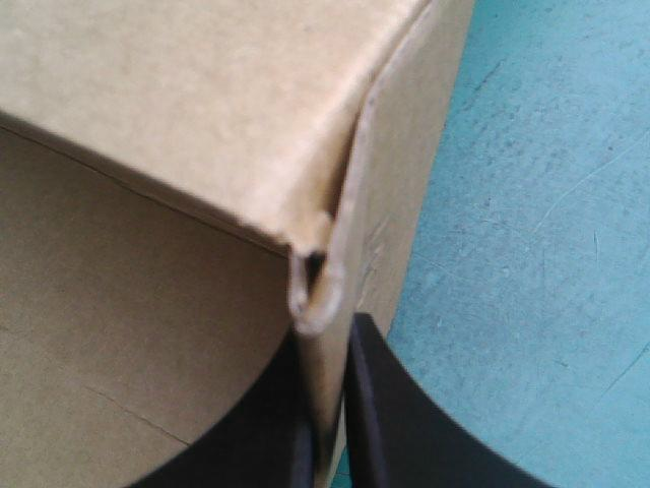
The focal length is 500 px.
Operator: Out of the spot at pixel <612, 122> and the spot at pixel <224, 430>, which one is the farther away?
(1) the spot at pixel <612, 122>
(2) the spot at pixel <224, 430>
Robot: (1)
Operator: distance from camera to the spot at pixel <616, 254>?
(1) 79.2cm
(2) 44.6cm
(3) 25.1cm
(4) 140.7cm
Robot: (3)
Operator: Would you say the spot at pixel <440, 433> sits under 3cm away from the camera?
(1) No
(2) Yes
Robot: (1)
